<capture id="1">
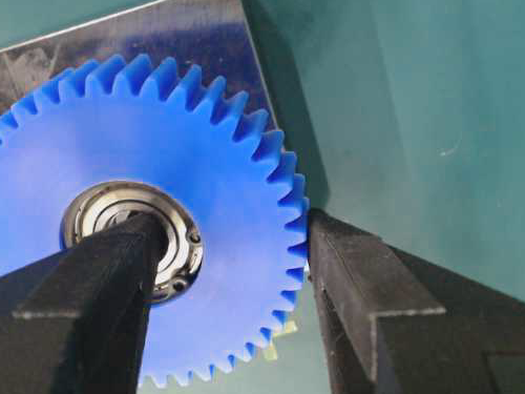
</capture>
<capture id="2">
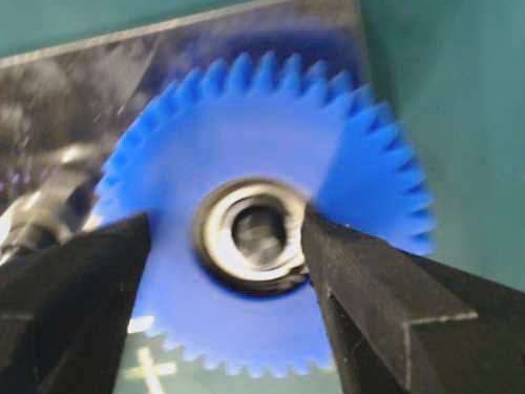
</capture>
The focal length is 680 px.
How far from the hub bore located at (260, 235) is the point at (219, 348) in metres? 0.04
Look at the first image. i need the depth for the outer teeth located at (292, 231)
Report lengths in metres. 0.15
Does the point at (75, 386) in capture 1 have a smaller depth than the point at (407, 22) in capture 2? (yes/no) Yes
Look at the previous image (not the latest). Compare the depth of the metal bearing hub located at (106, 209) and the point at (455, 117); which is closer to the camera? metal bearing hub located at (106, 209)
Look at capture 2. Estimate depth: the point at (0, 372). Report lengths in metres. 0.08
